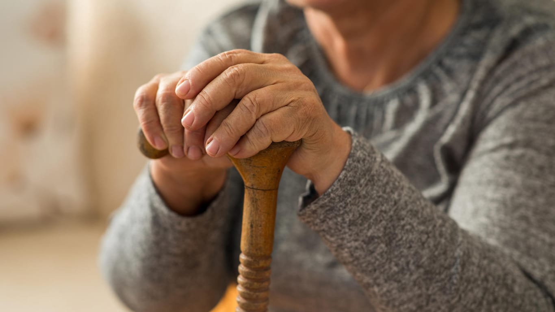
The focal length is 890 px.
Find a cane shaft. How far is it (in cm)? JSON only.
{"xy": [252, 219], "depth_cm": 87.5}
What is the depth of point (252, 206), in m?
0.875
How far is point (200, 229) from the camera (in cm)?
107.8
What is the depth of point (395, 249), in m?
0.930
